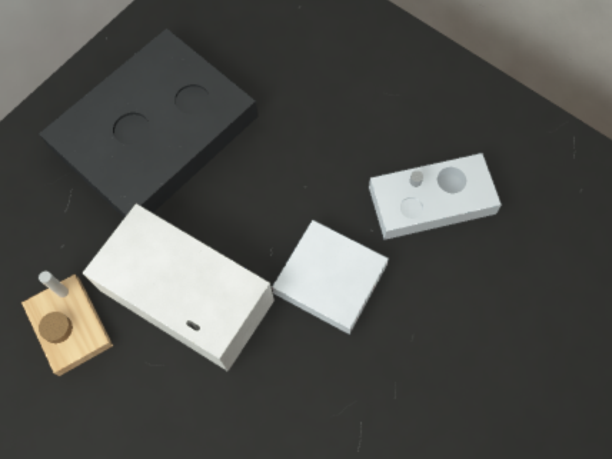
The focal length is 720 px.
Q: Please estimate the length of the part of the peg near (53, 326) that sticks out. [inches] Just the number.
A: 0.4
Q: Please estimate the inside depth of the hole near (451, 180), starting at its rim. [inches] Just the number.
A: 0.6
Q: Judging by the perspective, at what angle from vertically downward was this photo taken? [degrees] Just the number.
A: 21
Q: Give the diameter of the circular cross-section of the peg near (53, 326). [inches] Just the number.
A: 1.0
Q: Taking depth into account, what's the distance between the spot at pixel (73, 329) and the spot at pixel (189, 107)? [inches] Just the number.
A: 9.2
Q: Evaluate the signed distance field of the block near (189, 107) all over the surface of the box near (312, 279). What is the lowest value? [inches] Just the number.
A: 4.8
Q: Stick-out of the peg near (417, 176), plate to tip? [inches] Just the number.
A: 0.5
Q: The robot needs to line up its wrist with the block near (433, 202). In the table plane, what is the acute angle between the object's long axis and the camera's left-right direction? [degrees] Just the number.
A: 13
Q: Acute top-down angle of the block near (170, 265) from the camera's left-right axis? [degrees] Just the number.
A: 32
